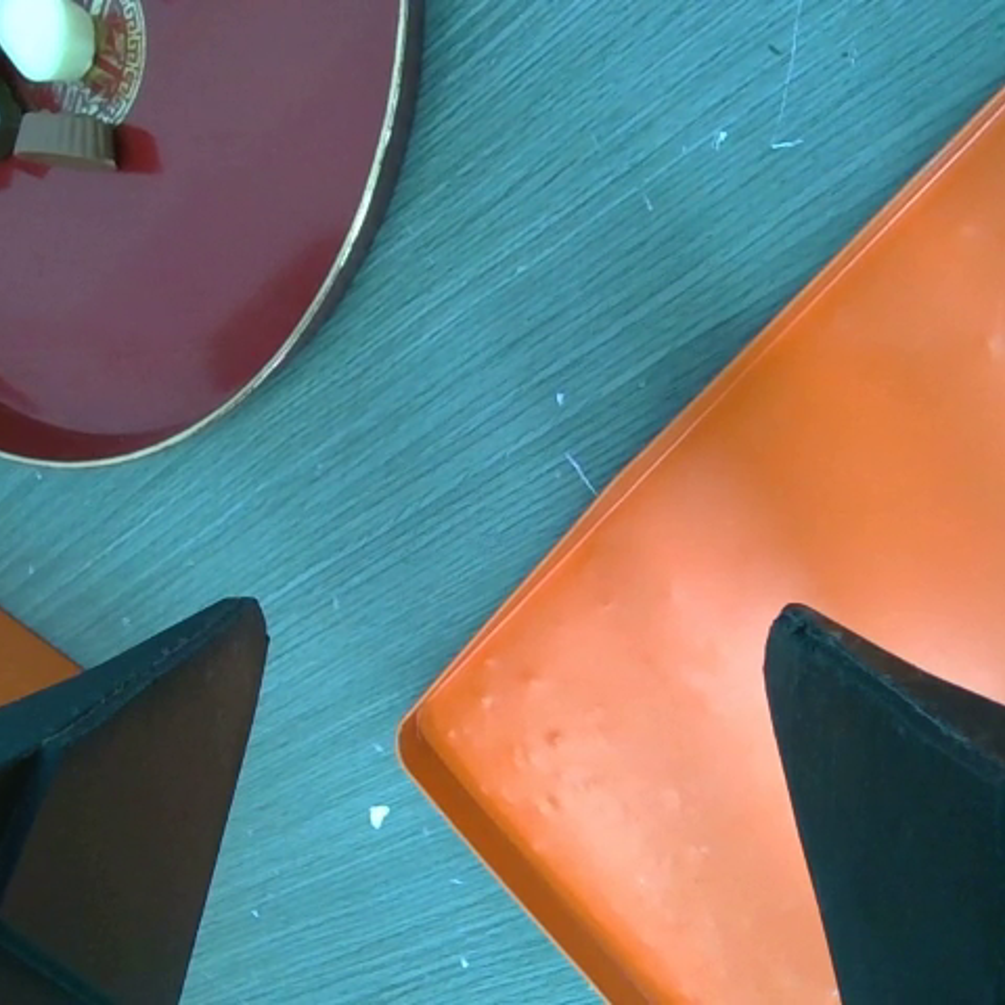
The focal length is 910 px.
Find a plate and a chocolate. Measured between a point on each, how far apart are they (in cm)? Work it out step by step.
Plate: pixel (114, 294), depth ≈ 33.6 cm
Chocolate: pixel (63, 141), depth ≈ 30.3 cm
Gap in the image plane ≈ 4.4 cm
Depth gap = 33.6 − 30.3 = 3.3 cm
Distance = √(gap in the image plane² + depth gap²) = √(4.4² + 3.3²) = 5.5 cm
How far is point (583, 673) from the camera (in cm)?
29.4
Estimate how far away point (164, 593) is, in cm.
35.7
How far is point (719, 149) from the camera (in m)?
0.251
